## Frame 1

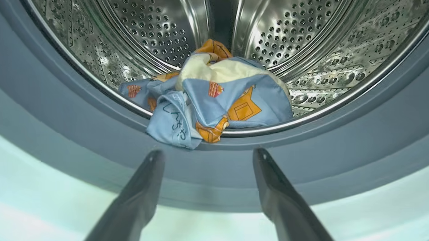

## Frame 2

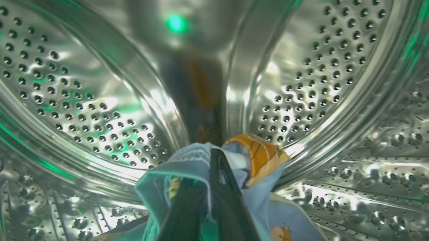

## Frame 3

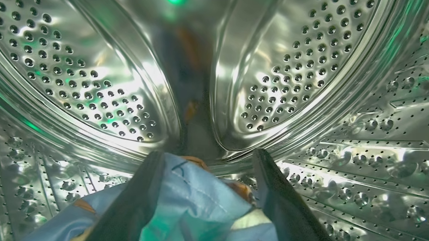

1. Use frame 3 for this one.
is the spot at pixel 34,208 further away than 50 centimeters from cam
no
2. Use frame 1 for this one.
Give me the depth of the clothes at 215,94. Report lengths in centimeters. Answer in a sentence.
The camera is separated from the clothes at 215,94 by 24.1 centimeters.
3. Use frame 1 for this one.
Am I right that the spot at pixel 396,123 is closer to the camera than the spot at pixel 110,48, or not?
yes
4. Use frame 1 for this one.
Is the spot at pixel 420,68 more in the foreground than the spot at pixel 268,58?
yes
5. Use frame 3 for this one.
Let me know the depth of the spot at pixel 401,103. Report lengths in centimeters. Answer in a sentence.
The z-distance from the camera to the spot at pixel 401,103 is 23.6 centimeters.
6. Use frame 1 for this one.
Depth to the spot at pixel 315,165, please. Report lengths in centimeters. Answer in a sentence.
The spot at pixel 315,165 lies at roughly 16.9 centimeters from the camera.
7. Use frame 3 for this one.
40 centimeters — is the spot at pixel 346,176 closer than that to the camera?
yes
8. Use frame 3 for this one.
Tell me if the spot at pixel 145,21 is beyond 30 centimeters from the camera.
no
